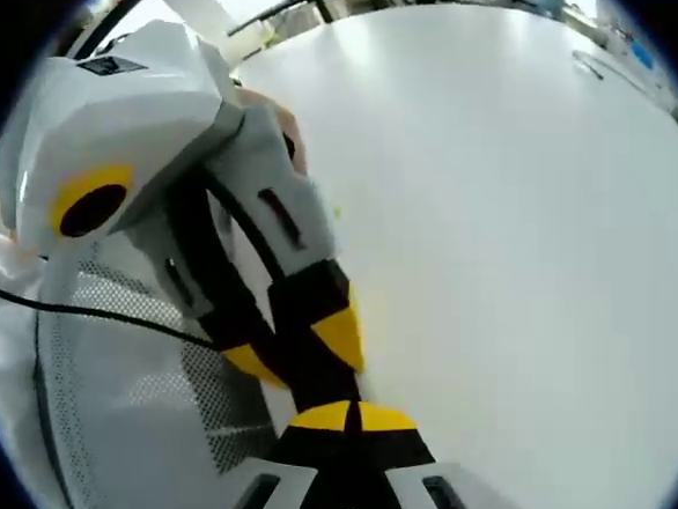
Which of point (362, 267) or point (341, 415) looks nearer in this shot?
point (341, 415)

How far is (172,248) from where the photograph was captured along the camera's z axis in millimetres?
90

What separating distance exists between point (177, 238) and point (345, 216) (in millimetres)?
109

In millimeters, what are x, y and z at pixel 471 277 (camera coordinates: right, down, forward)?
(76, 11, 127)

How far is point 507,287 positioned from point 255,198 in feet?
0.449

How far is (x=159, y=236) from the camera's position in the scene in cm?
8.8

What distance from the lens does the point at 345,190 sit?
0.177m

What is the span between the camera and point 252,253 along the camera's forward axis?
0.593 feet

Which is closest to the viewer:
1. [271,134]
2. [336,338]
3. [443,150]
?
[271,134]

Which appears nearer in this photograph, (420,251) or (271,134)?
(271,134)

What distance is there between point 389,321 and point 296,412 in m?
0.081

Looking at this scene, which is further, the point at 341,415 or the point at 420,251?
the point at 420,251

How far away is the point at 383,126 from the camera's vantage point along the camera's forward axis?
19.1 cm

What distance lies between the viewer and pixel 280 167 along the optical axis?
7.9cm

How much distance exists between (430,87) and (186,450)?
1.256ft

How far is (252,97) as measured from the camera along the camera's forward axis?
2.85 inches

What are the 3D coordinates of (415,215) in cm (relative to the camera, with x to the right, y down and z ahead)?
(4.9, -2.6, 15.2)

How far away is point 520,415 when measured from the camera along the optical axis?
0.087 meters

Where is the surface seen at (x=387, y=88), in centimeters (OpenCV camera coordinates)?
(4.7, -17.8, 21.3)

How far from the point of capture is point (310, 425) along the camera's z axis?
2.82 inches

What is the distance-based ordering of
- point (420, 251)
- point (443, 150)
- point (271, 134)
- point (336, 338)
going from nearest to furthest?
1. point (271, 134)
2. point (336, 338)
3. point (420, 251)
4. point (443, 150)

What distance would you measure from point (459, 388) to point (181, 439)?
0.638 ft

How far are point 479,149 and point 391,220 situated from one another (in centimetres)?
9.4
